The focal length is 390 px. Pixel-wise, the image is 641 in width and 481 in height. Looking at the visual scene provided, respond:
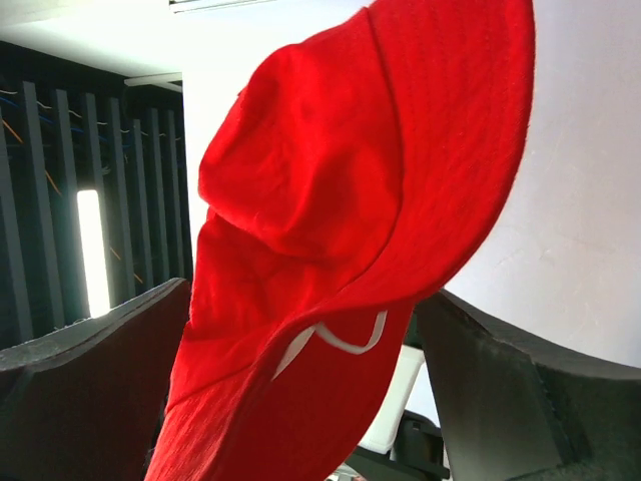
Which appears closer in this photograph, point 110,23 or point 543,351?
point 543,351

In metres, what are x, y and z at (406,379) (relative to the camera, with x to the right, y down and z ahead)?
(0.098, 0.156, 0.429)

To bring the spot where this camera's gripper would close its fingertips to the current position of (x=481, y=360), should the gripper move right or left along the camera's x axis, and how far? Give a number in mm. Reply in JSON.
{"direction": "right", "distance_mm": 44}

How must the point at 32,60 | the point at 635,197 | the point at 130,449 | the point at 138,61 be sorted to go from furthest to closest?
the point at 138,61 → the point at 32,60 → the point at 635,197 → the point at 130,449

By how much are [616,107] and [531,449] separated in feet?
2.549

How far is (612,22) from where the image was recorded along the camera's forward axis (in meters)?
0.625

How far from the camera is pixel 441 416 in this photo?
0.392 feet

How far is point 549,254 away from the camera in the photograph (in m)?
0.711

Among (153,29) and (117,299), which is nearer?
(153,29)

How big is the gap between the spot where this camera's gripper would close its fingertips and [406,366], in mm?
311

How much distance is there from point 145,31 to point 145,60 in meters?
0.457

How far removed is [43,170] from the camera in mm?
1943

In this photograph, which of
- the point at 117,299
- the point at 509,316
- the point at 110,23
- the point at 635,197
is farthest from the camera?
the point at 117,299

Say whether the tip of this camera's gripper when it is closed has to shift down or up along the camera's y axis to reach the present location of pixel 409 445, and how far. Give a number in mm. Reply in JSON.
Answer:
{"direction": "down", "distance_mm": 243}

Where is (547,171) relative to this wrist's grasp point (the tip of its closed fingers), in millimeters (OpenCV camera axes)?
(417, -137, 541)

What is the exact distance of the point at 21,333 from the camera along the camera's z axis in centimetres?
185.5

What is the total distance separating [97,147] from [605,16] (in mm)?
2401

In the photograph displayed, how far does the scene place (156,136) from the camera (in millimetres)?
2658

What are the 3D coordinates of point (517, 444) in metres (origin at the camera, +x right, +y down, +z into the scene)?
(0.038, 0.040, 0.074)

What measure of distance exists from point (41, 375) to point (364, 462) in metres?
0.491

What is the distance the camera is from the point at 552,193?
0.693 metres

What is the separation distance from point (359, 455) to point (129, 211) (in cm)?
242.2

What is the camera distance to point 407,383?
17.13 inches

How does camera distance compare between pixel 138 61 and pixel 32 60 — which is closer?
pixel 32 60

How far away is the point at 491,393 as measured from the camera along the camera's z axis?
3.33 inches

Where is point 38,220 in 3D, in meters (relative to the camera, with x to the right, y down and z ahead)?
(-1.407, -0.085, 1.943)

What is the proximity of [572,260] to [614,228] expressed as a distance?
0.274ft
